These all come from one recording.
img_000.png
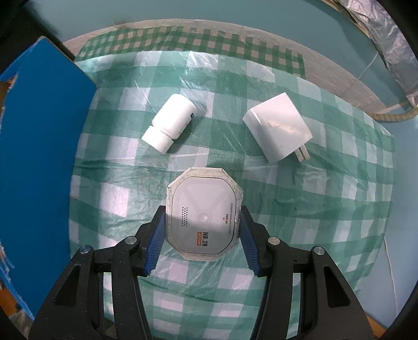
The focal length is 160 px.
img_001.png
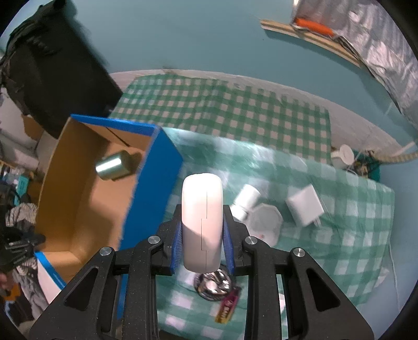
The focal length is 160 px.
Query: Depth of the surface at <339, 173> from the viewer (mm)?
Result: Around 224 millimetres
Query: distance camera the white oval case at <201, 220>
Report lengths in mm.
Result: Around 89 millimetres
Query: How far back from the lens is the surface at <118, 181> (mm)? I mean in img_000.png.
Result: Around 148 millimetres
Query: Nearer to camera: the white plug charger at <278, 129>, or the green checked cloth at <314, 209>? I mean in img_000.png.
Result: The white plug charger
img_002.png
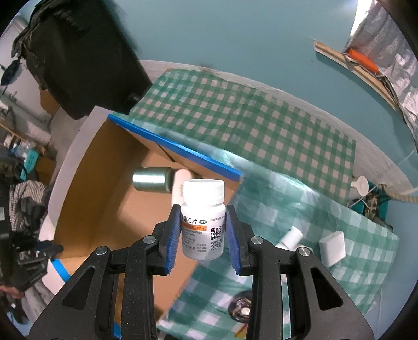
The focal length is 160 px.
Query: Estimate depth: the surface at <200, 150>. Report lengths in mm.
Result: Around 294 millimetres
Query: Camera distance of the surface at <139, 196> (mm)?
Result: Around 289 millimetres
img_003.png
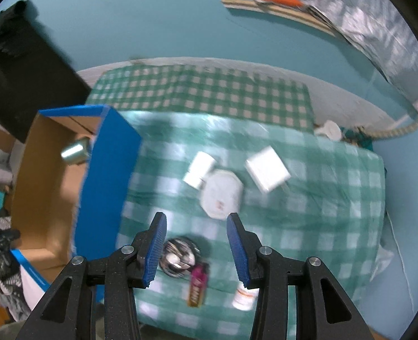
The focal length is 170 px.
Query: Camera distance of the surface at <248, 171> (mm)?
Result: Around 257 millimetres
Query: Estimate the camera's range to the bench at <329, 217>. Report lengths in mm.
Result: Around 235 millimetres
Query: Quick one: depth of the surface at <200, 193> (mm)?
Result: Around 261 millimetres
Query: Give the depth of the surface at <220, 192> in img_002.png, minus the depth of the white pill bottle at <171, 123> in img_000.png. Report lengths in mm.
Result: -20 millimetres
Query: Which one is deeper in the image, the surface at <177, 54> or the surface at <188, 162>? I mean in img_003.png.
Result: The surface at <177, 54>
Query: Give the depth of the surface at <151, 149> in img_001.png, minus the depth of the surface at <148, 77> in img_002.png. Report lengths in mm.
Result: -896 millimetres
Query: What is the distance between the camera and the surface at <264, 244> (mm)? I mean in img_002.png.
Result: Around 74 millimetres
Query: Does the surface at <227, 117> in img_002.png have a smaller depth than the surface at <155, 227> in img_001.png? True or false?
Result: False
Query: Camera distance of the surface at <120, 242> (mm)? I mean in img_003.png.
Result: Around 247 millimetres
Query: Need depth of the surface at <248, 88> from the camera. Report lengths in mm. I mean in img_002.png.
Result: Around 699 millimetres
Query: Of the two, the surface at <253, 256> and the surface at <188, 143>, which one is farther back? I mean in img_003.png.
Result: The surface at <188, 143>
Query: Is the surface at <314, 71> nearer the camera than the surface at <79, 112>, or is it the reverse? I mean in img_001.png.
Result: The surface at <314, 71>
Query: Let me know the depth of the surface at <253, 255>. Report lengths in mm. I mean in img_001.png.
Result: Around 64 millimetres
